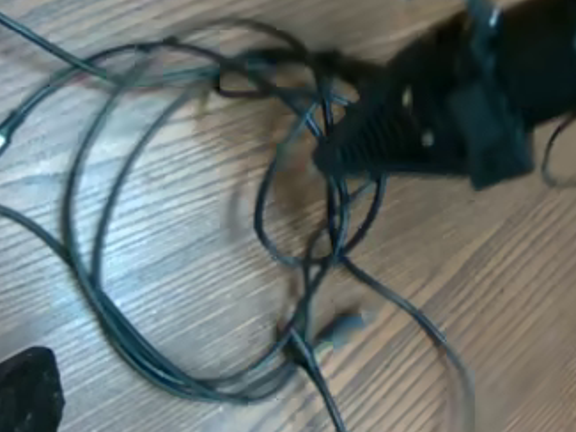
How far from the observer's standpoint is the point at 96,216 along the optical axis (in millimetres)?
313

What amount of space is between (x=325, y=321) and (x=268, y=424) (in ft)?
0.219

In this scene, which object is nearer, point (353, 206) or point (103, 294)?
point (103, 294)

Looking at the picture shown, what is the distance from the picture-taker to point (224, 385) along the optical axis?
1.071ft

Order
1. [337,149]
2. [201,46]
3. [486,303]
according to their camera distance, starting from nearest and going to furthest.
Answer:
[337,149] < [201,46] < [486,303]

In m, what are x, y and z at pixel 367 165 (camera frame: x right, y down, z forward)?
(0.041, -0.026, 0.291)

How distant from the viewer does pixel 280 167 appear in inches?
14.16

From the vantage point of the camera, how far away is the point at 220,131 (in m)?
0.348

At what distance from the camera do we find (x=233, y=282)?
1.107ft

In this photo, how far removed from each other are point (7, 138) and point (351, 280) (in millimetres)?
210

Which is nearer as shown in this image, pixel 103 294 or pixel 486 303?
pixel 103 294

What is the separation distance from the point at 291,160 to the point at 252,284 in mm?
81

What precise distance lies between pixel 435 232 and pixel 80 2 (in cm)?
26.7

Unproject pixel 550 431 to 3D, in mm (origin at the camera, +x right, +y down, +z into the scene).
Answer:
(192, 158, 415)

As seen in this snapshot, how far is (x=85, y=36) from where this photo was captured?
325 millimetres

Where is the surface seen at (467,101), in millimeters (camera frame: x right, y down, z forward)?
(75, -48, 233)

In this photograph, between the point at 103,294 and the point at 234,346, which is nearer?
the point at 103,294

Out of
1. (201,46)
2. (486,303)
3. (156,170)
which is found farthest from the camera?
(486,303)

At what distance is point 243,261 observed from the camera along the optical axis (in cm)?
34.2

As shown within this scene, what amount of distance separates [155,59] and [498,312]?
0.956 ft

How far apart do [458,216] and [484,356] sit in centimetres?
10.0

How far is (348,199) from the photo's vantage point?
37.5cm

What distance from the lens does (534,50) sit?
0.226 m
